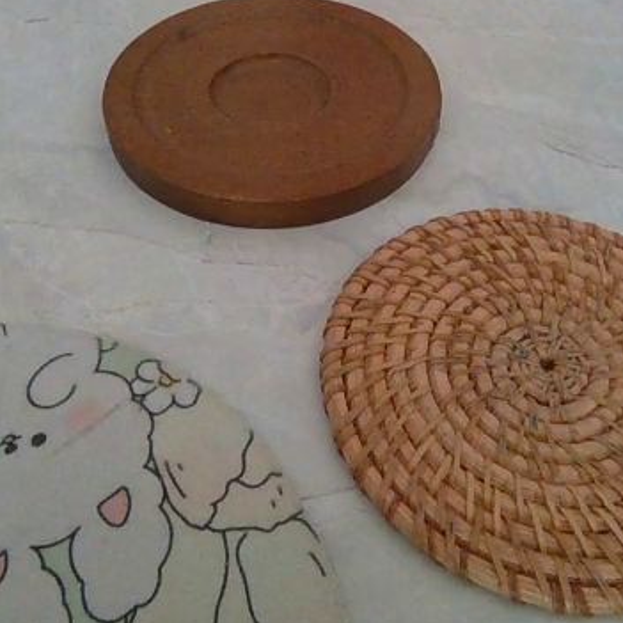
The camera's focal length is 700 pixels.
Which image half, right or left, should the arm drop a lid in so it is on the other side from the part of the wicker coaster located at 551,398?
Left
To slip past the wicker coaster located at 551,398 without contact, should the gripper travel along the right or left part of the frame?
Left
